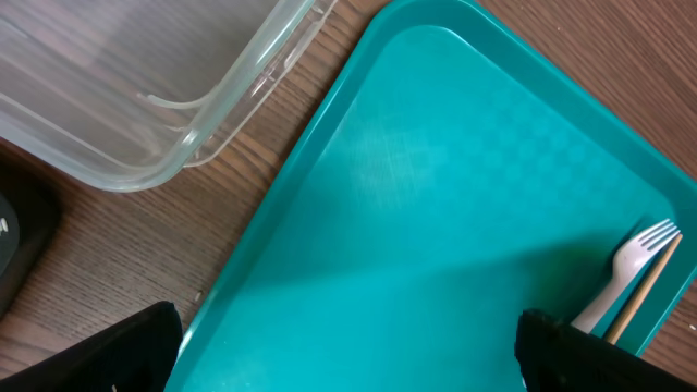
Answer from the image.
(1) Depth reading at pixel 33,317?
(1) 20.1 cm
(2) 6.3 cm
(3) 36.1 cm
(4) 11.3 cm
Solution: (1) 20.1 cm
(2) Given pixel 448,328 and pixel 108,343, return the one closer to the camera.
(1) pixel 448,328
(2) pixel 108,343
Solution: (2) pixel 108,343
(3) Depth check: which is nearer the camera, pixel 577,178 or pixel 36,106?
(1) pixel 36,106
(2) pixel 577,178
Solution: (1) pixel 36,106
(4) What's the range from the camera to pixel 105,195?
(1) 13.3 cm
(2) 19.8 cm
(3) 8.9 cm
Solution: (2) 19.8 cm
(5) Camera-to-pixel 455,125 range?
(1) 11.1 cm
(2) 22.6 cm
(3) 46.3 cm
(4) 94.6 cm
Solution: (2) 22.6 cm
